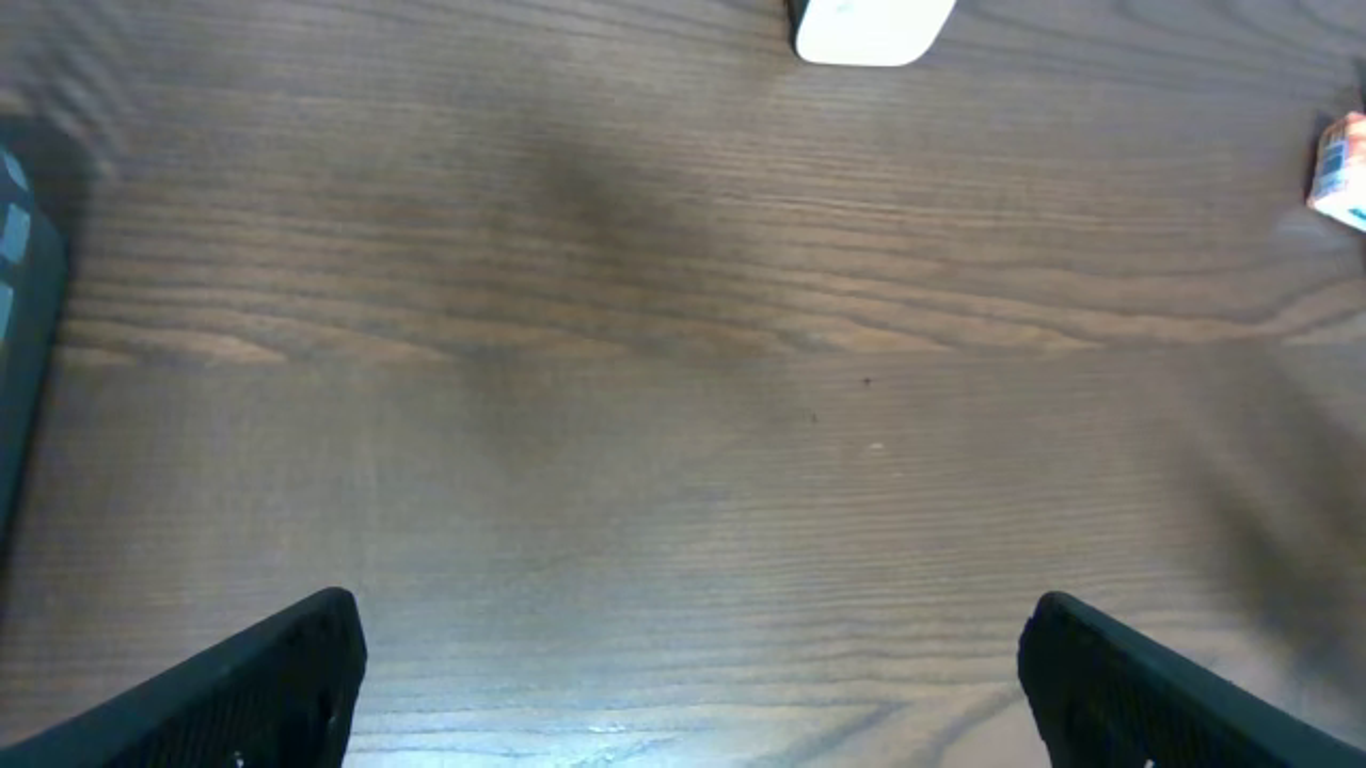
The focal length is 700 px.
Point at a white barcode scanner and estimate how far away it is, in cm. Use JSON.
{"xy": [884, 43], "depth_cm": 41.7}
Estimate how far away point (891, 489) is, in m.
0.368
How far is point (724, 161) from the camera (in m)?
0.395
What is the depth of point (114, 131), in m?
0.328
